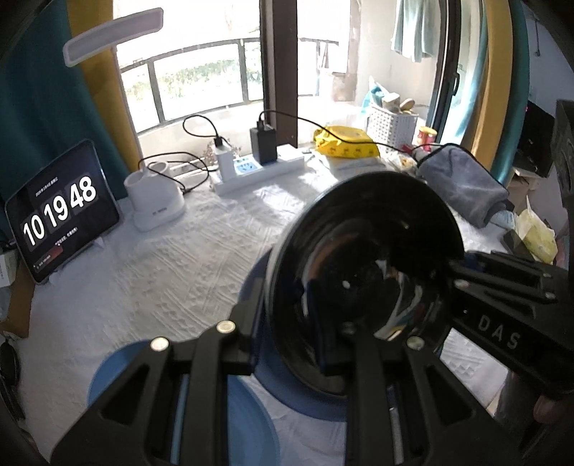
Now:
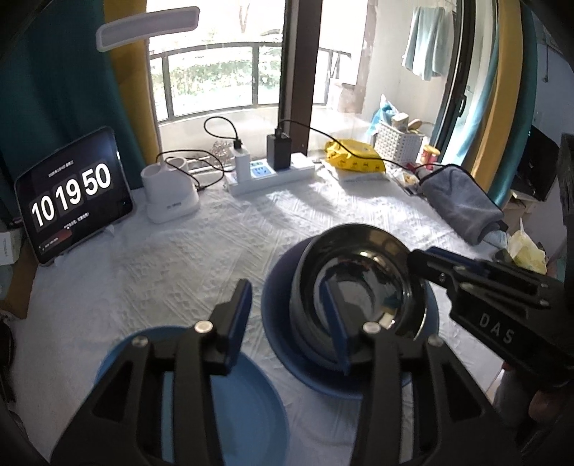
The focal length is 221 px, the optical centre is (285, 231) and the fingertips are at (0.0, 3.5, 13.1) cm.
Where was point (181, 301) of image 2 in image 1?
[168, 311]
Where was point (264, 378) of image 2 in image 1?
[251, 395]
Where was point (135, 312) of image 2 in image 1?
[125, 325]
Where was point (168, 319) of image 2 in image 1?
[156, 331]
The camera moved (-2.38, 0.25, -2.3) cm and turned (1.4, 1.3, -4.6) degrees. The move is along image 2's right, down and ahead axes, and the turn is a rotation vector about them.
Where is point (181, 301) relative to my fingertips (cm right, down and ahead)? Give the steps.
In image 1: (168, 311)
Lens distortion: too large to triangulate
Depth by eye ~ 24.3 cm
Right of the camera ~ -12.9 cm
Down from the camera ~ 8.7 cm
From the fingertips = (right, down, depth) - fingertips = (-12.9, 8.7, 24.3) - (0.0, 3.5, 13.1) = (-12.9, 5.2, 11.2) cm
Between the fingers? no
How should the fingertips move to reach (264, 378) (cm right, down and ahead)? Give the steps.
In image 1: (251, 395)
Lens distortion: too large to triangulate
Depth by eye ~ 15.8 cm
Right of the camera ~ -1.8 cm
Down from the camera ~ 12.7 cm
From the fingertips = (right, down, depth) - fingertips = (-1.8, 12.7, 15.8) - (0.0, 3.5, 13.1) = (-1.8, 9.2, 2.7) cm
Between the fingers? no
